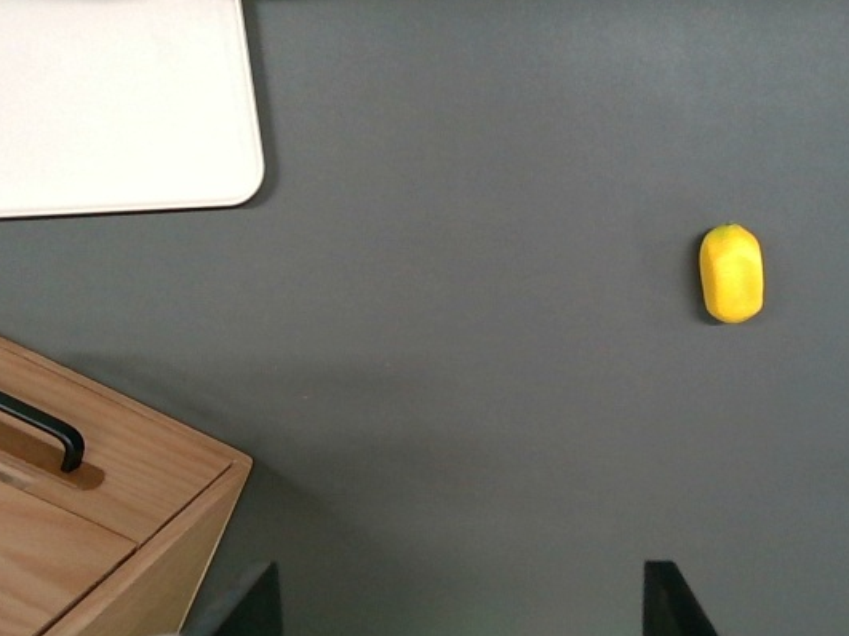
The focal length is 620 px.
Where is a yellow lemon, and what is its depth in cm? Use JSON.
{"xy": [729, 272], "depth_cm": 48.7}
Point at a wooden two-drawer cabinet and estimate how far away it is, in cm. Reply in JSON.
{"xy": [71, 520], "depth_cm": 42.6}
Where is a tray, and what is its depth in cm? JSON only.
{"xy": [104, 90], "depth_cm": 50.7}
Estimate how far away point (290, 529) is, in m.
0.621
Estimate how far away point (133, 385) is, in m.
0.583
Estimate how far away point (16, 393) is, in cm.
51.5
